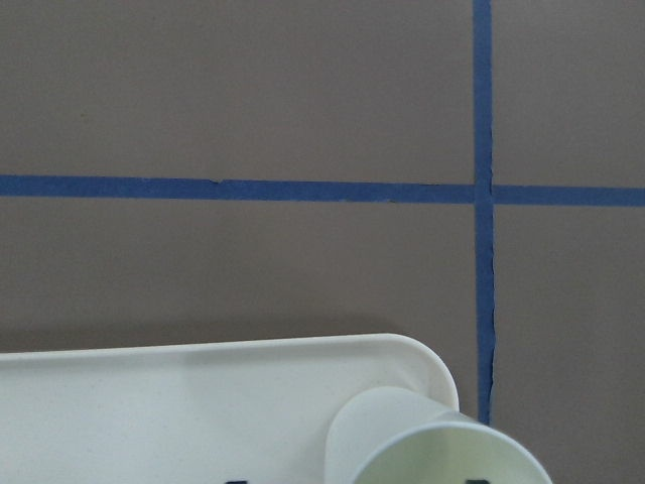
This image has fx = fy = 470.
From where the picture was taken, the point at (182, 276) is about 22.1 centimeters away.
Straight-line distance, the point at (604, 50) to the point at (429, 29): 9.6 centimeters.
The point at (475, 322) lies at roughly 23.5 centimeters from the camera.
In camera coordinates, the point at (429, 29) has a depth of 23.9 centimeters.
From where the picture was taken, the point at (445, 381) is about 22.9 centimeters away.
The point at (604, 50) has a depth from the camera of 24.8 centimeters.
